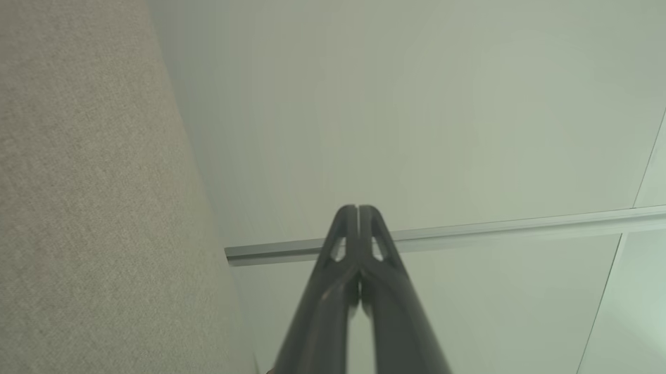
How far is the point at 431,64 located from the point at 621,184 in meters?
0.434

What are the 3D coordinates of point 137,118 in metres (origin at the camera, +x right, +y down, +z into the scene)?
(-0.150, -0.053, 0.277)

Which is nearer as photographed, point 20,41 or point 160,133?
point 20,41

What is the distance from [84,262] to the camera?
0.705ft

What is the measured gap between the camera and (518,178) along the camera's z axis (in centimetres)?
59.5

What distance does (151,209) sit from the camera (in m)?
0.287

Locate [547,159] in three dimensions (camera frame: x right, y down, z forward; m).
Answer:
(0.373, -0.047, 0.575)

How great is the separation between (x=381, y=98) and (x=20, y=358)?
473 millimetres

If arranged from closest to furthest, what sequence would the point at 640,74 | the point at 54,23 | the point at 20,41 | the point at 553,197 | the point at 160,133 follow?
the point at 20,41 → the point at 54,23 → the point at 160,133 → the point at 640,74 → the point at 553,197

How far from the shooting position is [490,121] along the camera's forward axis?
1.796ft

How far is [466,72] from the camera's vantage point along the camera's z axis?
0.506 m

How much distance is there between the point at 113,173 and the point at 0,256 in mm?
88

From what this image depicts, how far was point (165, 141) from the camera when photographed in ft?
1.046

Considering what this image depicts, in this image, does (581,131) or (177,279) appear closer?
(177,279)

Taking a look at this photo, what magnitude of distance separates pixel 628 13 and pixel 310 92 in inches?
18.92

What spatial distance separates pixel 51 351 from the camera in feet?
0.619

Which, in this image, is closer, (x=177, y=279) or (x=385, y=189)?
(x=177, y=279)

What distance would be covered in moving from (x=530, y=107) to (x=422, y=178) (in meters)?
0.210

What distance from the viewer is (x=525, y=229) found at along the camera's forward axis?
0.650m

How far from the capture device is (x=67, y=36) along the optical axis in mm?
211

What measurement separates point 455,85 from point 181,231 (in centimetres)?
42.2

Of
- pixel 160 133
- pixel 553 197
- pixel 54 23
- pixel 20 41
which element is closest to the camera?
pixel 20 41

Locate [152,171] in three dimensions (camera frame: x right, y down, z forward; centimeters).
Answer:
(-14.5, -1.2, 29.3)
